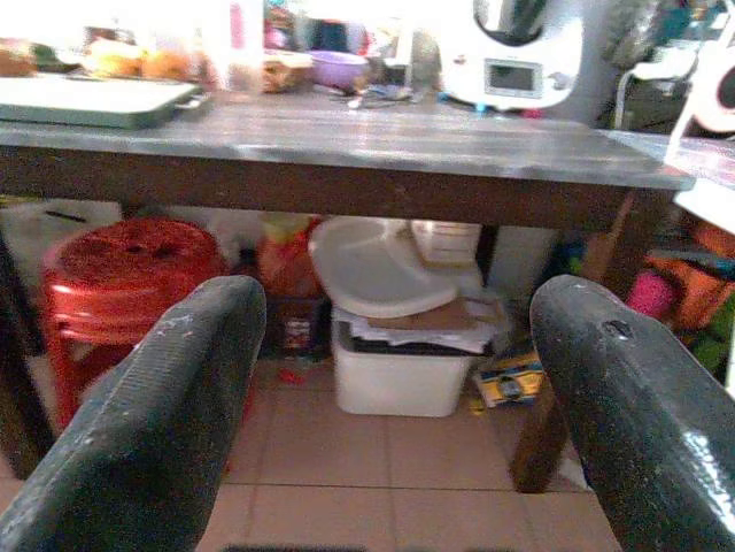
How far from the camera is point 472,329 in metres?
1.04

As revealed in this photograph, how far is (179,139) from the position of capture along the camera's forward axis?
57.7cm

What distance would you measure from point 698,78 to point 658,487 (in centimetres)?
105.4

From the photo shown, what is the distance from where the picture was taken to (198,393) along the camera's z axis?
6.6 centimetres

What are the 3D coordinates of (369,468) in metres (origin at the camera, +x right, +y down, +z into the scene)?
(-0.004, 0.421, 1.011)

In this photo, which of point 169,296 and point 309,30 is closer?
point 169,296

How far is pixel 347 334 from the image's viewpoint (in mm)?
1040

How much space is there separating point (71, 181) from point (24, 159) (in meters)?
0.06

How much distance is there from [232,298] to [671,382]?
71mm

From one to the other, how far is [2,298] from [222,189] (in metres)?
0.52

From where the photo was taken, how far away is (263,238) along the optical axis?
3.957ft

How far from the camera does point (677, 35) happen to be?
1.01m

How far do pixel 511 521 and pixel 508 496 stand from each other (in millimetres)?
56

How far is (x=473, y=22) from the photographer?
948 mm

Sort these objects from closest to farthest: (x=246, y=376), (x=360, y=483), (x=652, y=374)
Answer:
(x=652, y=374) < (x=246, y=376) < (x=360, y=483)

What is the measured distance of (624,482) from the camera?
0.216 feet

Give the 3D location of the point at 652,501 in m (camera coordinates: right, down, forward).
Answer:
(0.037, 0.030, 0.060)

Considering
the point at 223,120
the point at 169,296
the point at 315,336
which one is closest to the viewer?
the point at 223,120

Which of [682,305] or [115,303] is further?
[682,305]

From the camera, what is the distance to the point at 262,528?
889 mm

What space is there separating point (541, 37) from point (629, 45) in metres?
0.24

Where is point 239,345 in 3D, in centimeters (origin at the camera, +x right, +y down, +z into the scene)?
(-2.4, 1.3, 8.4)

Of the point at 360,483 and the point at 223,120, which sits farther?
the point at 360,483
